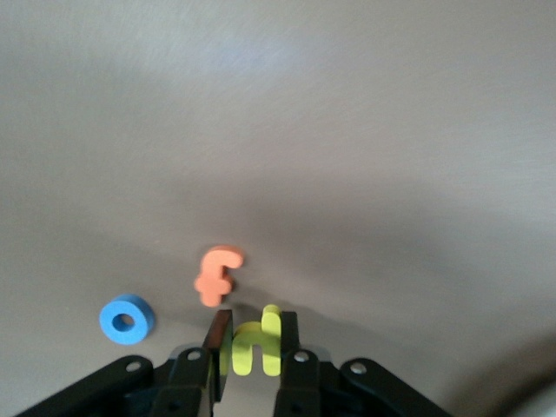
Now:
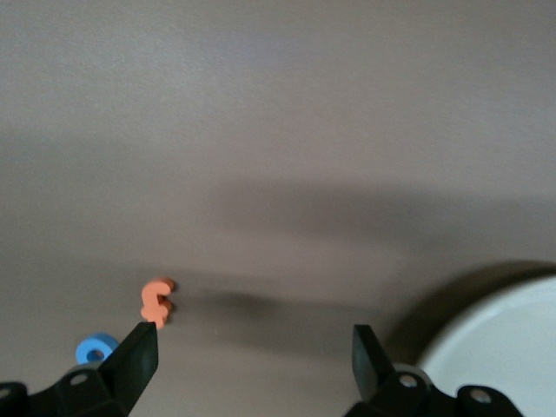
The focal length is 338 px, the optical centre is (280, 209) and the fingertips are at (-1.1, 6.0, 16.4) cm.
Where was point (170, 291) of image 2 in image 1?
[240, 265]
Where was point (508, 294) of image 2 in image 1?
out of view
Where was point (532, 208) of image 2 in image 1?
out of view
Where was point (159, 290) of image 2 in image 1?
[225, 261]
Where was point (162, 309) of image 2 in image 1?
[222, 285]
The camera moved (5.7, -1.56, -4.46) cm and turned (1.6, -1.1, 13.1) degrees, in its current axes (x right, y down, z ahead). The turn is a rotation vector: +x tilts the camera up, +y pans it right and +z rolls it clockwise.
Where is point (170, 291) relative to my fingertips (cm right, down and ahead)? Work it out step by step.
In image 1: (240, 265)
Lens distortion: small
With the camera's turn undone = (240, 265) rotated by (-1.6, 1.1, -13.1) degrees = (261, 281)
Shift in x = 261 - 170 = 91 px
Pixels from centre = 261 - 280 = -19 px
Depth = (focal length * move right - pixels from centre * move ahead) / shift = (338 * 5.7 - (-19) * (-4.46)) / 91 = (1926.6 - 84.74) / 91 = 1841.86 / 91 = 20.2 cm
Right of the camera = (x - centre x) * depth / focal length = (170 - 280) * 20.2 / 338 = -6.6 cm
Down from the camera = (y - centre y) * depth / focal length = (291 - 209) * 20.2 / 338 = 4.9 cm
Offset = (right, down, depth) - fingertips = (-6.6, 4.9, 20.2) - (-1.1, 6.0, 16.4) = (-5.5, -1.1, 3.8) cm
Between the fingers? no
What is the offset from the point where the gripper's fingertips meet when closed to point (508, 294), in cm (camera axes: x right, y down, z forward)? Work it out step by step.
In image 1: out of view, so can't triangulate
Depth ≈ 18.9 cm
Right of the camera ≈ 13.0 cm
Down from the camera ≈ 4.8 cm
Offset = (right, down, depth) - fingertips = (13.0, 4.8, 18.9) - (-1.1, 6.0, 16.4) = (14.1, -1.2, 2.5) cm
Between the fingers? no
